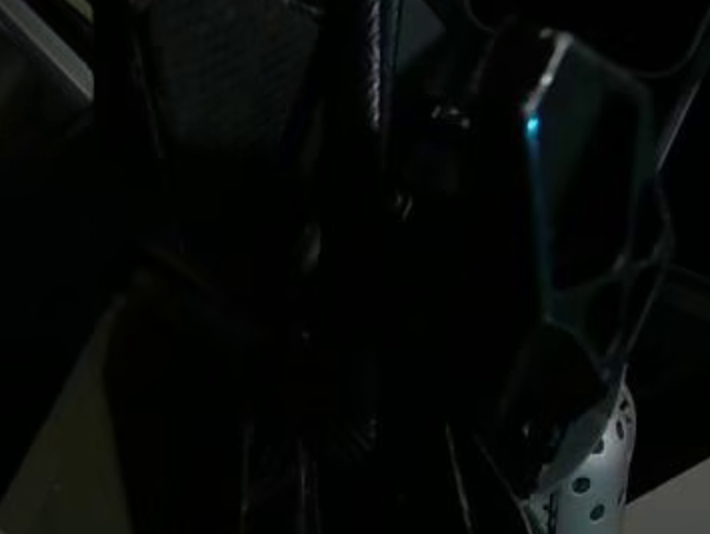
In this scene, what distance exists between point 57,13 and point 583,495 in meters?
0.53

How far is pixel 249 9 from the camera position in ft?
0.26

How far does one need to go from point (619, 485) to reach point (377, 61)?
9.09 inches

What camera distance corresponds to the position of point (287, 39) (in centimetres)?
8.3

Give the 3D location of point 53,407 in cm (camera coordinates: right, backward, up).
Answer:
(-11.8, -30.5, -5.5)

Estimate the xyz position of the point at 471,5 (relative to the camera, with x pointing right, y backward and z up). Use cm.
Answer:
(2.5, -17.5, 5.6)

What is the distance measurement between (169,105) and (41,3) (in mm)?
593

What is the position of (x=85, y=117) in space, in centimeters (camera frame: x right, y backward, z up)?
(-17.8, -51.6, 10.0)

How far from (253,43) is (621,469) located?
0.23m

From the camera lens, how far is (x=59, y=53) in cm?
59.2

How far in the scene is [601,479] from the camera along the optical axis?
259mm

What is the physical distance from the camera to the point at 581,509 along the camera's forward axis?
258 millimetres

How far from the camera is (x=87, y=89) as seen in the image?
59.7 centimetres

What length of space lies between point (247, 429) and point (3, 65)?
567mm

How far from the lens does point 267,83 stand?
83mm

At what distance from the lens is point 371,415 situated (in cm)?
8.1

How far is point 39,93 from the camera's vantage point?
570 millimetres
